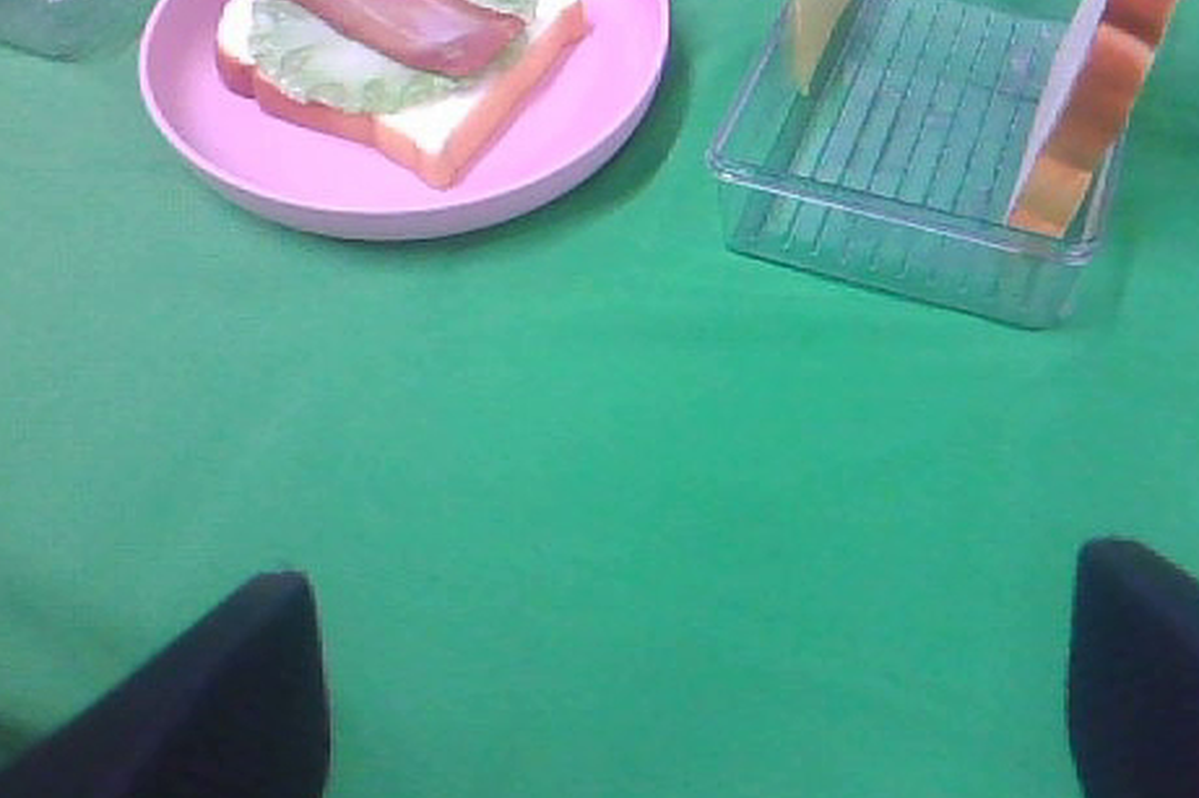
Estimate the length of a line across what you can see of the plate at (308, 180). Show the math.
Actual size ≈ 20.4 cm
Edges: (141, 57), (664, 57)
Size in the image = 664 - 141 = 523 px
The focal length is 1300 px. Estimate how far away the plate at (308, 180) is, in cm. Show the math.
Depth = focal length * actual size / size in the image = 1300 * 20.4 / 523 = 50.7 cm
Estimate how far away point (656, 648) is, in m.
0.378
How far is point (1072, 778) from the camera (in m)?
0.352
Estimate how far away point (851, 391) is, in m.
0.437
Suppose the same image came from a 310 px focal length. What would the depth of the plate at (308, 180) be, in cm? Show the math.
Depth = focal length * actual size / size in the image = 310 * 20.4 / 523 = 12.1 cm
